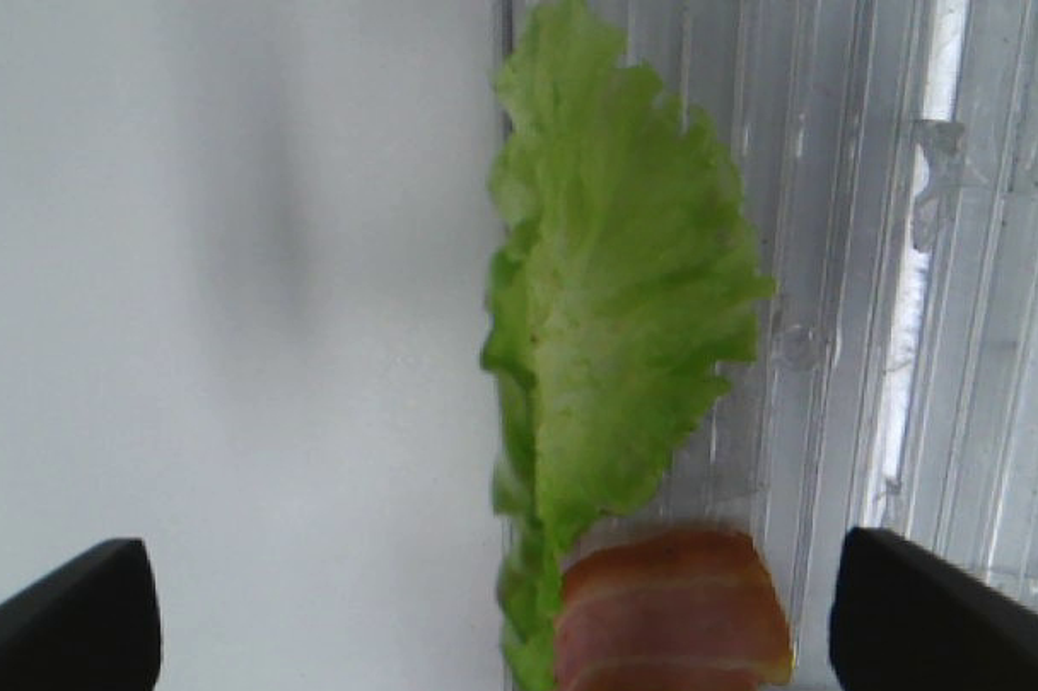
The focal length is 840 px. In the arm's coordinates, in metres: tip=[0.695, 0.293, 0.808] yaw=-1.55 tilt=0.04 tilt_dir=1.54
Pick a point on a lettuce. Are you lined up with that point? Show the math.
Lettuce: pixel (618, 325)
Spot straight below the gripper: (502, 385)
Gap right in the picture ≈ 0.024 m
Gap up in the picture ≈ 0.019 m
Picture right, in the arm's axes = (cos(yaw), sin(yaw)) = (cos(-1.55), sin(-1.55)) = (0.021, -1.000)
Picture up, in the arm's axes = (-sin(yaw), cos(yaw)) = (1.000, 0.021)
Move = gap right × picture right + gap up × picture up = 0.024 × (0.021, -1.000) + 0.019 × (1.000, 0.021) = (0.020, -0.024) m
Target = tip + move = (0.695, 0.293) + (0.020, -0.024) = (0.715, 0.269) m
Length of the move = √(0.020² + (-0.024)²) = 0.031 m
Lined up (within 0.02 m)? 0.031 ≥ 0.02, so no
